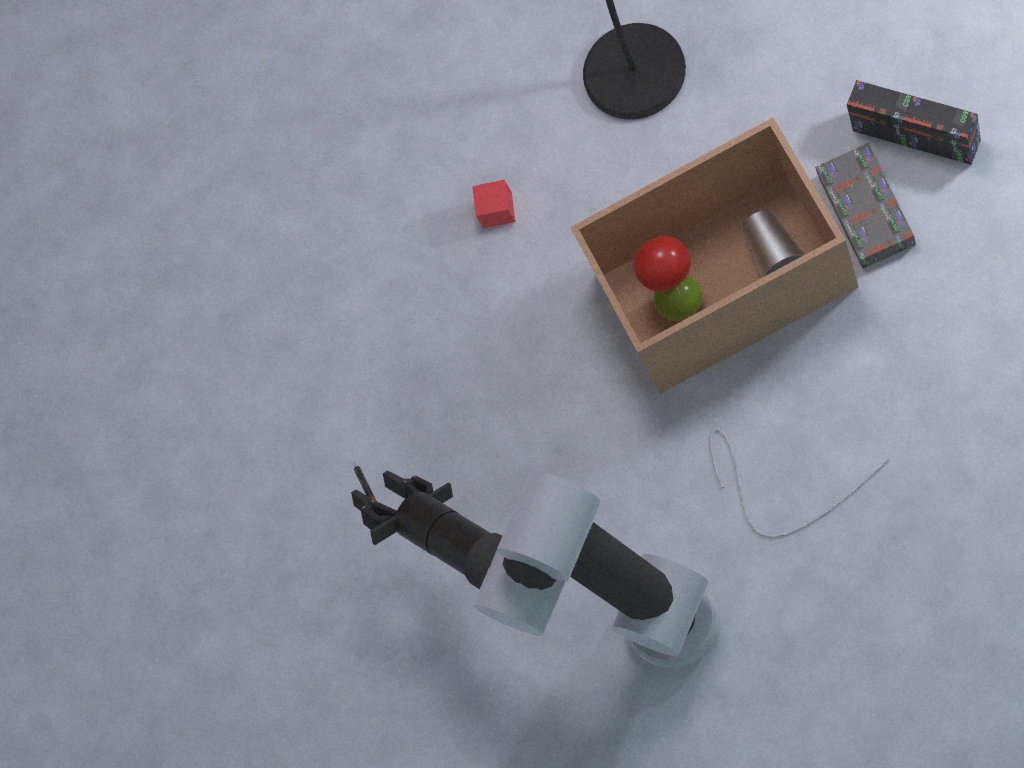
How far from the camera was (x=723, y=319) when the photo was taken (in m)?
3.236

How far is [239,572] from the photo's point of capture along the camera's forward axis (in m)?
3.416

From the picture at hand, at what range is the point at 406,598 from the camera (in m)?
3.350

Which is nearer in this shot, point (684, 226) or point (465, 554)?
point (465, 554)

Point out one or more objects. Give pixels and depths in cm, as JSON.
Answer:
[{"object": "box", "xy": [865, 205], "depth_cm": 334.6}]

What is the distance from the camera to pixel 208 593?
3416 mm

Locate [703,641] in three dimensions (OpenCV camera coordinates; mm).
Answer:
(244, 328, 3205)

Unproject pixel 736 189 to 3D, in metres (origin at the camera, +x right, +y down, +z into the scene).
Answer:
(0.302, -0.262, 3.384)

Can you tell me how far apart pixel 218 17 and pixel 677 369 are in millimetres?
921

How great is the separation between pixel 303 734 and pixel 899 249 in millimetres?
1019

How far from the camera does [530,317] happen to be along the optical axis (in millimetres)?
3439

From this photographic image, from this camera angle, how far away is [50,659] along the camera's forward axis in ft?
11.279

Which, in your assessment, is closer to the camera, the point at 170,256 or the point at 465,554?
the point at 465,554

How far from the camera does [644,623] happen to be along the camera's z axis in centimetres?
311.8

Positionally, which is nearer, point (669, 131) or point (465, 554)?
point (465, 554)

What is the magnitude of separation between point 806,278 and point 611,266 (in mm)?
304

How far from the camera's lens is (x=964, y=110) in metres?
3.297

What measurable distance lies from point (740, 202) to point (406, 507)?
0.660 metres
